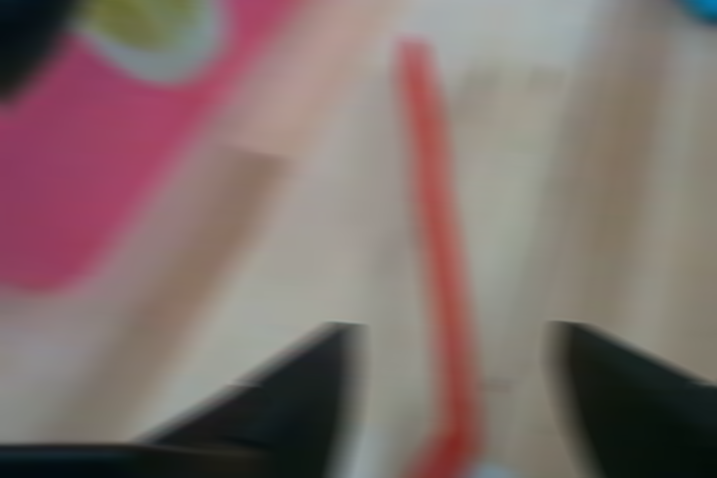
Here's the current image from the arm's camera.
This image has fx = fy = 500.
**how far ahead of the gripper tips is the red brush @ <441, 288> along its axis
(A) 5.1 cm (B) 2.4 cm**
(A) 5.1 cm

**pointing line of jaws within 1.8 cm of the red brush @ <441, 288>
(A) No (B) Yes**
(B) Yes

